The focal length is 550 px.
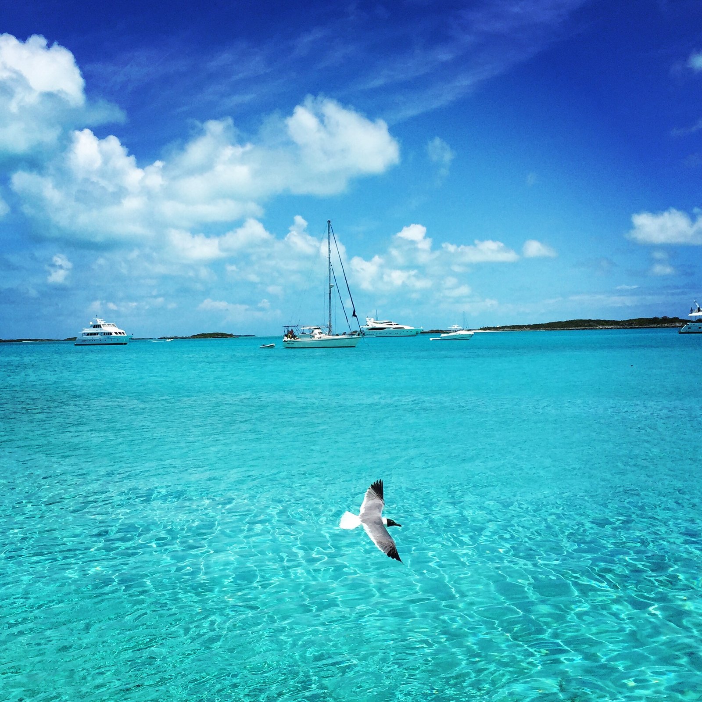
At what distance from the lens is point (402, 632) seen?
20.7 feet

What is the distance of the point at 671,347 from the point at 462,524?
82035mm

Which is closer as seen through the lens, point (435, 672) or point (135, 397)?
point (435, 672)

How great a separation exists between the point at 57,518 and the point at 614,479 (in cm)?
1166

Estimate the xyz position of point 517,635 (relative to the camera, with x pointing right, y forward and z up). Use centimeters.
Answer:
(189, 618, -322)

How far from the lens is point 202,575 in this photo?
25.4 feet

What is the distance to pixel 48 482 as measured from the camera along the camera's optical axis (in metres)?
12.5

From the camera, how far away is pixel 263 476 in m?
13.1

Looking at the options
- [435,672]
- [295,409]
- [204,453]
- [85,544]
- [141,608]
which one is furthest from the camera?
[295,409]

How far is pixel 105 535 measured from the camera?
917cm

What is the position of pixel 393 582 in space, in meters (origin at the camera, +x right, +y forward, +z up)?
(0.58, 7.51, -3.19)

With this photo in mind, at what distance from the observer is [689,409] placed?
2200 centimetres

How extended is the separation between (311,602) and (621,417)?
17316mm

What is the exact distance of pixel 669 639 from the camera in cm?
604

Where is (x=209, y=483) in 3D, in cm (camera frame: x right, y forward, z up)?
(-321, 1245, -301)

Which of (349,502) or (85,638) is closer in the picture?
(85,638)

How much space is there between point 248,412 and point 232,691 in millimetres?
18513

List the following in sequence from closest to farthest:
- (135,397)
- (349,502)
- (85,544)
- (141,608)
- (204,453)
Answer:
(141,608)
(85,544)
(349,502)
(204,453)
(135,397)

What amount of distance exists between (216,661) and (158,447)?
451 inches

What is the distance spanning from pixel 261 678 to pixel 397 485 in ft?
23.0

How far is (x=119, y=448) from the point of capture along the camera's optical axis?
16.2 m

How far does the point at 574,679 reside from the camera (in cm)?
545

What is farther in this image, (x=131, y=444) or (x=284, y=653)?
(x=131, y=444)
